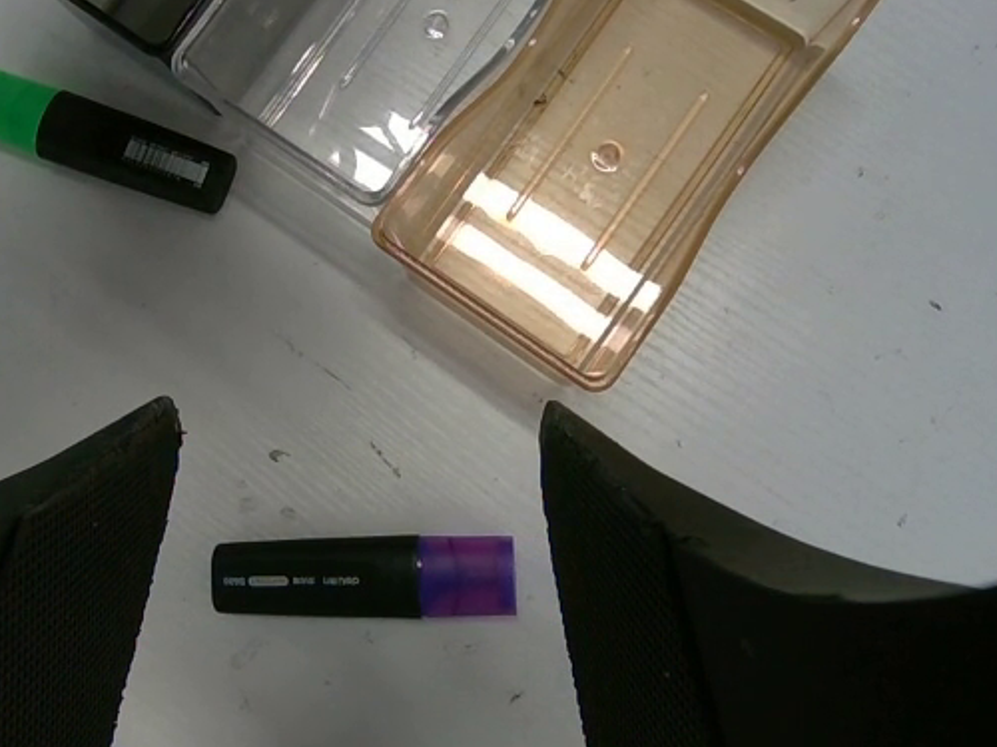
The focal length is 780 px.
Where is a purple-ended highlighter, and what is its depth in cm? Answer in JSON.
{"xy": [403, 576], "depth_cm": 25.8}
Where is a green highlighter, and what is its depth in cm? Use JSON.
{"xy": [62, 128], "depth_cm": 29.0}
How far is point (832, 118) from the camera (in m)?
0.27
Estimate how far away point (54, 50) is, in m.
0.31
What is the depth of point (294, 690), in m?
0.28
